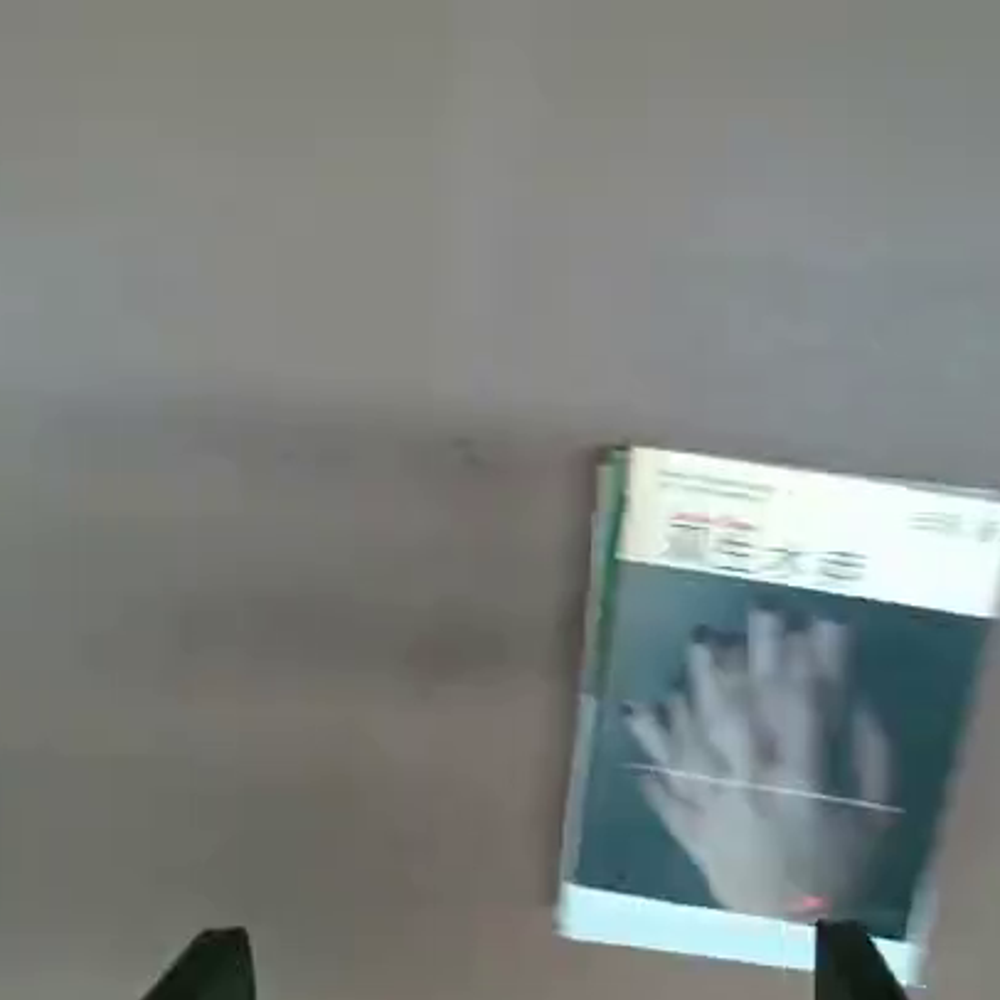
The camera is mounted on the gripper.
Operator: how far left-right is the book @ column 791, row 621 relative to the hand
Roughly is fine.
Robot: Right by 4 inches.
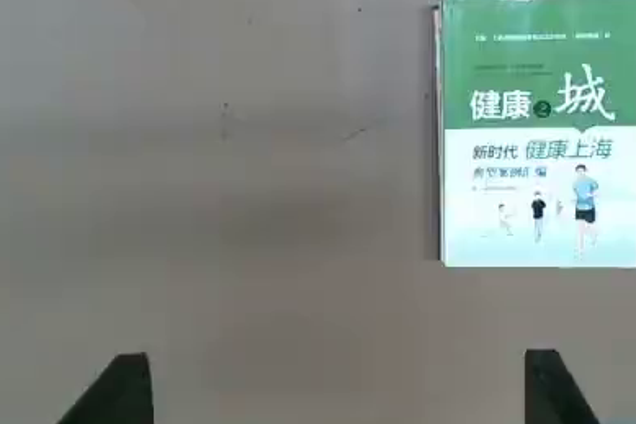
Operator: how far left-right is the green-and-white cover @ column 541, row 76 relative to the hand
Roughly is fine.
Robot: Right by 6 inches.
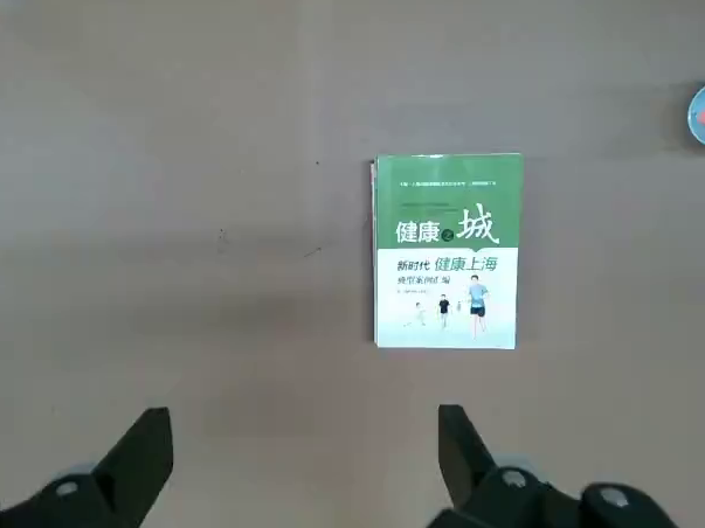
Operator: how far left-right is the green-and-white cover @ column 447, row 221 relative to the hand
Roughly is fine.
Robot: Right by 6 inches.
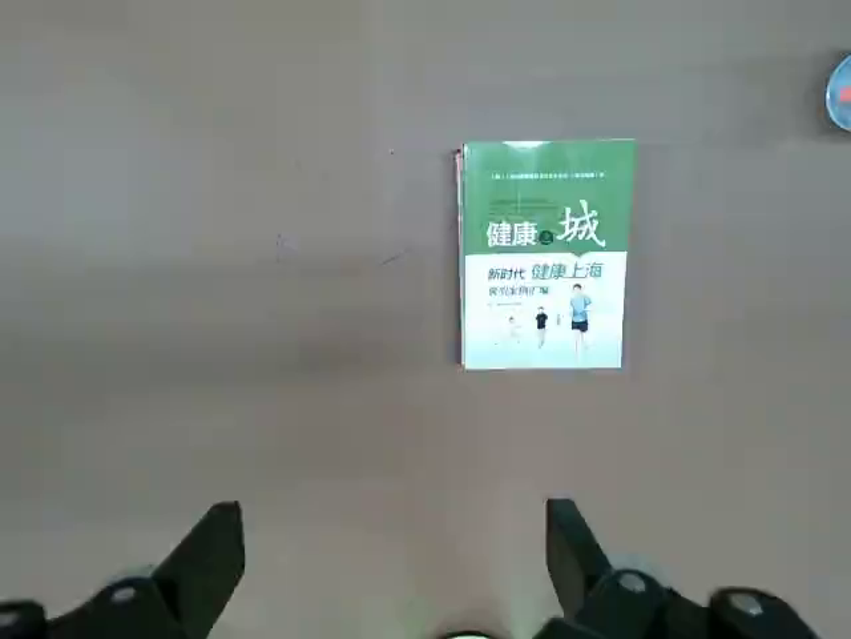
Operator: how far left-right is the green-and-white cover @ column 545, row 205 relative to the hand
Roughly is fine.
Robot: Right by 5 inches.
